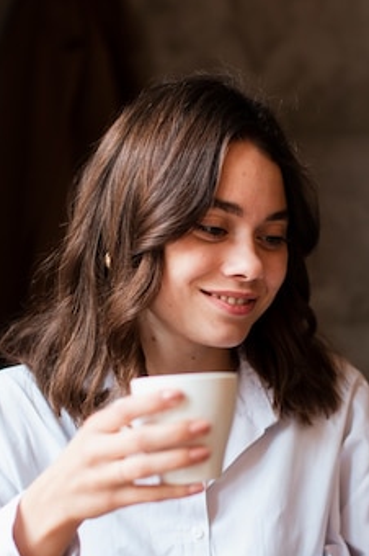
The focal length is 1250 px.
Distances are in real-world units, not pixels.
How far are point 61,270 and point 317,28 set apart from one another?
1484mm

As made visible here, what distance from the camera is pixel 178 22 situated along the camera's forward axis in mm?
3043

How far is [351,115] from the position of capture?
306cm

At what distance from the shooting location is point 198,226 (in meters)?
1.61

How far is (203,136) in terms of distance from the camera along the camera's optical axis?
1650 mm

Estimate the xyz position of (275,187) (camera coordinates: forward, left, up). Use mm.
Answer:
(1663, -120, 120)

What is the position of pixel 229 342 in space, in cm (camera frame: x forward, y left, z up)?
(161, -6, -8)

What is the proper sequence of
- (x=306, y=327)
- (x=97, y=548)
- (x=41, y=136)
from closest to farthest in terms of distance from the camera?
1. (x=97, y=548)
2. (x=306, y=327)
3. (x=41, y=136)

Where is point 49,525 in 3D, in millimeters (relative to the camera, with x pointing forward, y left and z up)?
(1190, 129, -237)

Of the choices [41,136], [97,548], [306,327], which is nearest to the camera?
[97,548]

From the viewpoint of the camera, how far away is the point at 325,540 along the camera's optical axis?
1.67 m

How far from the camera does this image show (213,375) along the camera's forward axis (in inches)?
40.6

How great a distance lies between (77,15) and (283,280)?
1407 millimetres

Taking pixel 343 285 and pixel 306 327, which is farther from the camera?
pixel 343 285

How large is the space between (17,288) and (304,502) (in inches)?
53.5

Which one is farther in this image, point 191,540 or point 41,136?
point 41,136

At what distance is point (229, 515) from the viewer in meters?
1.61

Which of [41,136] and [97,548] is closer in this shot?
[97,548]

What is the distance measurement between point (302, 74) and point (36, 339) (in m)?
1.49

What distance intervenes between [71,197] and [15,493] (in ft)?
4.07

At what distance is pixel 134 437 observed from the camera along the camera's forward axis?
3.40ft

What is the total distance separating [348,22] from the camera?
3.06 m

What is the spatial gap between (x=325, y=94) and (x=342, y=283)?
18.1 inches
